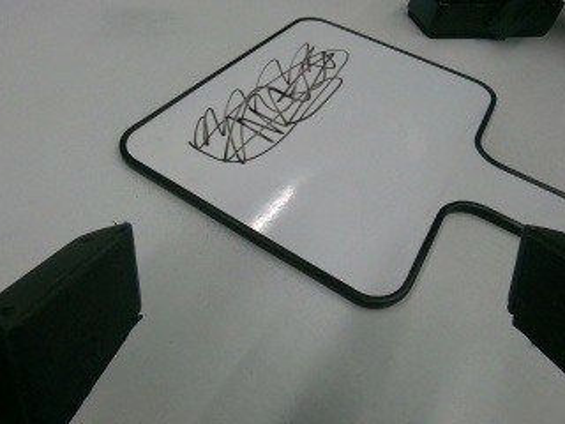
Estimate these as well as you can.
The z-distance from the camera to pixel [285, 334] is 14.6 cm.
Pixel [488, 108] lies at roughly 24.8 cm from the camera.
Measured point to point, pixel [241, 140] and pixel [285, 334] are 10.9 cm apart.
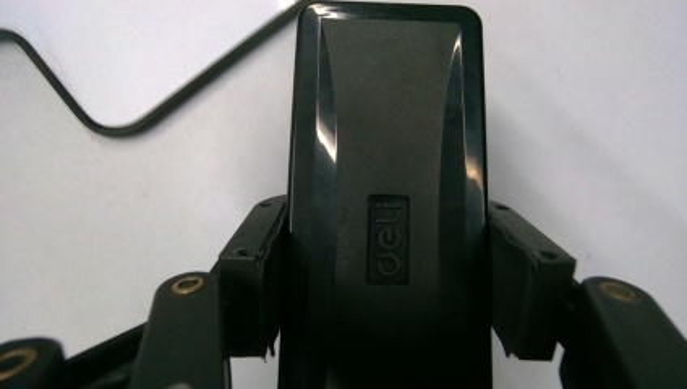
The z-distance from the camera to pixel [582, 187] is 13.6 cm.
Pixel [214, 21] lies at roughly 15.1 cm from the camera.
Measured point to point, pixel [501, 305] and pixel [582, 187] are 9.3 cm apart.
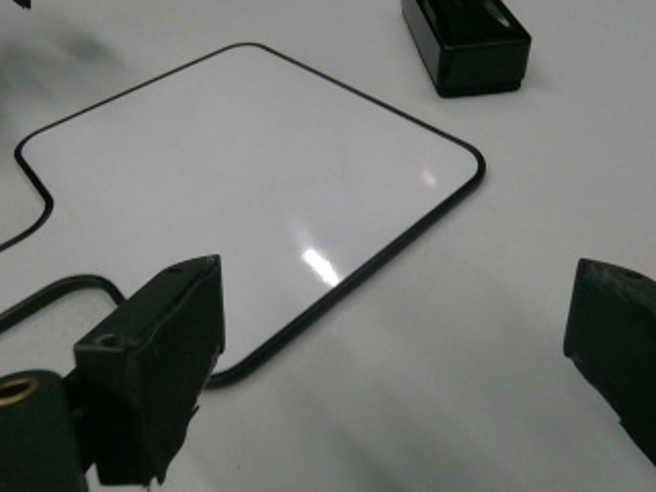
The z-distance from the camera to pixel [419, 103] is 23.9 cm.
Pixel [144, 306] lies at roughly 7.5 cm from the camera.
Measured point to point, pixel [261, 326] and pixel [419, 103] are 15.2 cm apart.
